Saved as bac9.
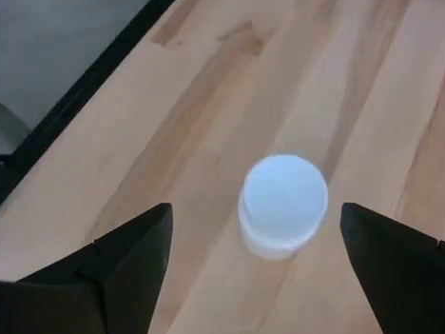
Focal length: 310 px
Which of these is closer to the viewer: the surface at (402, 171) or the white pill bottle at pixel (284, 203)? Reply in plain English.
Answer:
From the camera's viewpoint, the closer of the surface at (402, 171) and the white pill bottle at pixel (284, 203) is the white pill bottle at pixel (284, 203).
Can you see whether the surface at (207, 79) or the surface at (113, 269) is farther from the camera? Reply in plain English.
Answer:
Between the surface at (207, 79) and the surface at (113, 269), the object deeper in the scene is the surface at (207, 79).
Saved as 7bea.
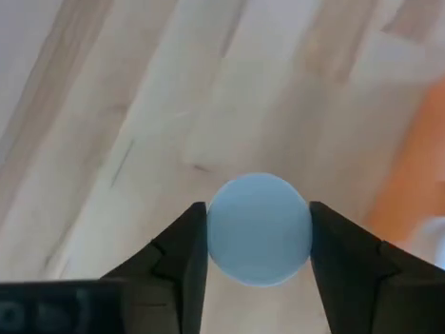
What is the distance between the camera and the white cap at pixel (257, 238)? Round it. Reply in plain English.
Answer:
The z-distance from the camera to the white cap at pixel (257, 238) is 10 cm.
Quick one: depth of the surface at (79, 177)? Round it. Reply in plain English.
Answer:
The distance between the lens and the surface at (79, 177) is 21 cm.
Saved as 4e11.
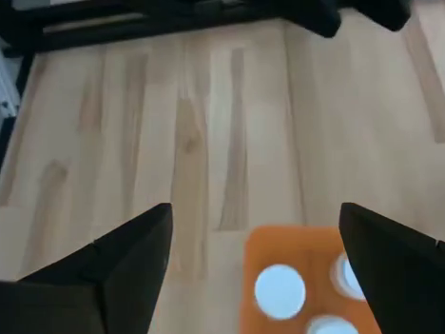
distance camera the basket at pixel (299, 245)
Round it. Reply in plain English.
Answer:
The z-distance from the camera to the basket at pixel (299, 245) is 30 cm.
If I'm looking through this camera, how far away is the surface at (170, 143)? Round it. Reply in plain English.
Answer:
From the viewpoint of this photo, the surface at (170, 143) is 37 cm away.
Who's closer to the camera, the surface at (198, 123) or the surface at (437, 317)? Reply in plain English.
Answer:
Of the two, the surface at (198, 123) and the surface at (437, 317), the one nearest the camera is the surface at (437, 317).
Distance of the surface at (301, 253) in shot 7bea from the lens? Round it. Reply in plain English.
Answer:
From the lens, the surface at (301, 253) in shot 7bea is about 10 cm away.
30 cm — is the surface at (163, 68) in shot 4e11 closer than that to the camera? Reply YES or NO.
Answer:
NO
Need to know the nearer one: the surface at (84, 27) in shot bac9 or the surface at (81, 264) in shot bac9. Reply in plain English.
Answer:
Of the surface at (84, 27) in shot bac9 and the surface at (81, 264) in shot bac9, the one in front from the camera's view is the surface at (81, 264) in shot bac9.
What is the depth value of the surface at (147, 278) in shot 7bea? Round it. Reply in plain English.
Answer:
Measured from the camera, the surface at (147, 278) in shot 7bea is 6 cm away.
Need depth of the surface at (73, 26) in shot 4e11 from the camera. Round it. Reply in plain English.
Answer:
Seen from the camera, the surface at (73, 26) in shot 4e11 lies at a depth of 47 cm.
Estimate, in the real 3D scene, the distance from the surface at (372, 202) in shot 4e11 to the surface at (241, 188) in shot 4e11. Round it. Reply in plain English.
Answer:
The distance from the surface at (372, 202) in shot 4e11 to the surface at (241, 188) in shot 4e11 is 13 cm.
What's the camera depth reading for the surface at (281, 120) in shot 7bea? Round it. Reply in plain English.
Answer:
The range from the camera to the surface at (281, 120) in shot 7bea is 21 cm.
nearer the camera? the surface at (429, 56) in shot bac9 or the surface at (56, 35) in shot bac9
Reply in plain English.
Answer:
Of the surface at (56, 35) in shot bac9 and the surface at (429, 56) in shot bac9, the one nearer the lens is the surface at (429, 56) in shot bac9.
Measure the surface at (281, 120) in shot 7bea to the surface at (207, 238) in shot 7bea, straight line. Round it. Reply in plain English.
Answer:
The distance from the surface at (281, 120) in shot 7bea to the surface at (207, 238) in shot 7bea is 13 cm.
